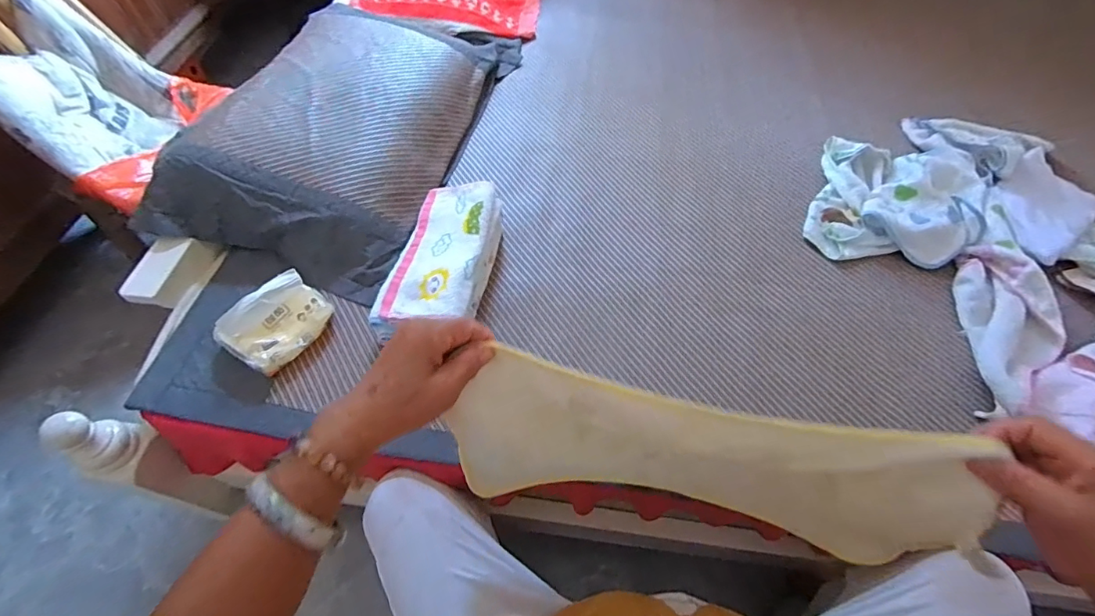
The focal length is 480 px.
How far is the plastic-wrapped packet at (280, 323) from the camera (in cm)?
64.1
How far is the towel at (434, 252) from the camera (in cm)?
70.4
